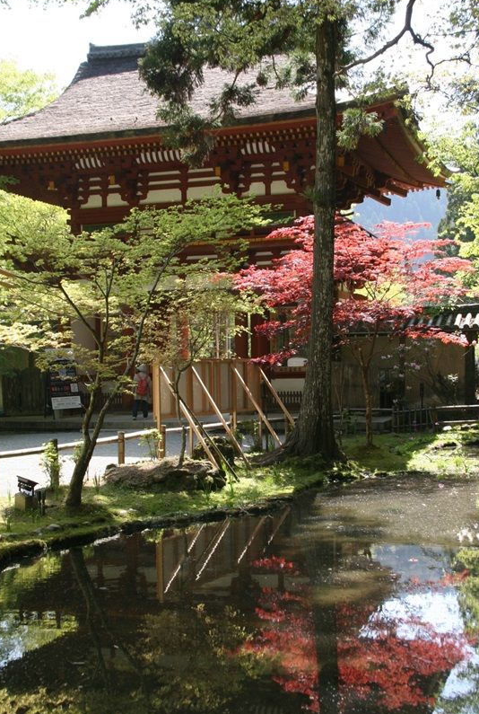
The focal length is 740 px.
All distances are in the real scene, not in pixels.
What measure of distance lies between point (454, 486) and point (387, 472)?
5.49 feet

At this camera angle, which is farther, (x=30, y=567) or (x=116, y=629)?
(x=30, y=567)

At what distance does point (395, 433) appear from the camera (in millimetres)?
16284

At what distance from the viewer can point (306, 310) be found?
1294cm

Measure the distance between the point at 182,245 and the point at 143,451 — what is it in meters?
5.72

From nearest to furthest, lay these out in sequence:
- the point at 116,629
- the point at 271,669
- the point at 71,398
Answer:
the point at 271,669
the point at 116,629
the point at 71,398

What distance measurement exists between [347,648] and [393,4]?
9717 millimetres

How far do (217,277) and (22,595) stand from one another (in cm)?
527

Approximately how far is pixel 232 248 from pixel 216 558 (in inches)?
355

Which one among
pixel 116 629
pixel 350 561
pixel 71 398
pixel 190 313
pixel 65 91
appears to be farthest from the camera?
pixel 65 91

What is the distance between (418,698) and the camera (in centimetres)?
379

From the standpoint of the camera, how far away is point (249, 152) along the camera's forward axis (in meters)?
16.0

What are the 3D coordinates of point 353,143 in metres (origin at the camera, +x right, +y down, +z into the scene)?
(1.80, -3.34, 11.81)

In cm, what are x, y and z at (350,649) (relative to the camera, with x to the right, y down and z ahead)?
(69, 181, 450)

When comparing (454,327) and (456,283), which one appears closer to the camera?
(456,283)

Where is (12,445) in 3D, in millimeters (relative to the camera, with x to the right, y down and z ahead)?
(-4422, 1737, 14563)

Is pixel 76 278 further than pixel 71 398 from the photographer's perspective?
No

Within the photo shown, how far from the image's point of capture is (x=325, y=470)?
11.5m

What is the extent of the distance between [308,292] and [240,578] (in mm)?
7459

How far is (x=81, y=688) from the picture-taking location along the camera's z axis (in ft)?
13.3

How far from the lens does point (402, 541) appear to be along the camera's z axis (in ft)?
24.1

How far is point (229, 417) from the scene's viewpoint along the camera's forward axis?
14144 mm

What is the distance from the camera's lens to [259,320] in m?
16.1
